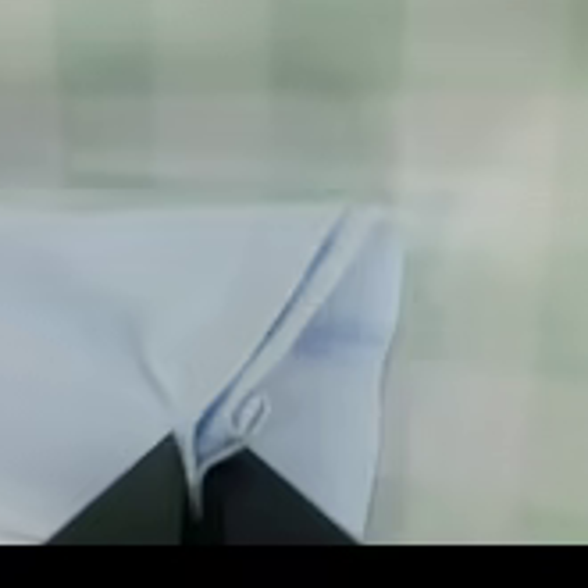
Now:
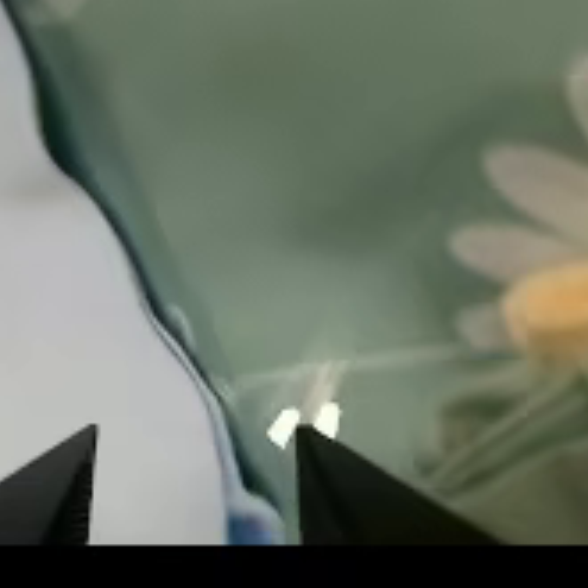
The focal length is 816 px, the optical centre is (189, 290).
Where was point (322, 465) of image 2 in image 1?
on the gripper
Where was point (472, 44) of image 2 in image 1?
out of view
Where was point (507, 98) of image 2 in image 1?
out of view
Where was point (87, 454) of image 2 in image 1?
on the gripper
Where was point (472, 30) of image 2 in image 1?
out of view
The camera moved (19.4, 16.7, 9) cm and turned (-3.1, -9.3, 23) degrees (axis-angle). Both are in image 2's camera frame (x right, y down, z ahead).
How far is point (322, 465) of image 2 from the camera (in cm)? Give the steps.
Match in image 1: it moves with the camera, so can't triangulate
Estimated depth ≈ 16.9 cm
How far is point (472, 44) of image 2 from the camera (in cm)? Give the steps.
Match in image 1: out of view, so can't triangulate
Estimated depth ≈ 14.7 cm
